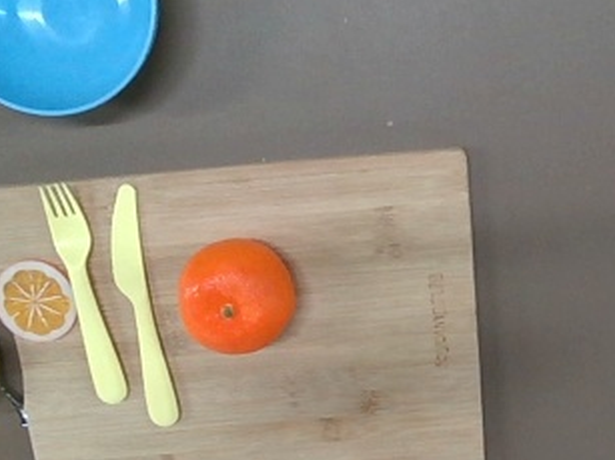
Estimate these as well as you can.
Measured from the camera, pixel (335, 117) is 53.0 centimeters away.
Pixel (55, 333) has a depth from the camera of 56.2 centimeters.
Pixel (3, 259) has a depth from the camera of 56.0 centimeters.
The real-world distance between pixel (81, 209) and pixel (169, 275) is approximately 7.3 centimeters.
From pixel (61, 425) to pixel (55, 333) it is 7.2 centimeters.
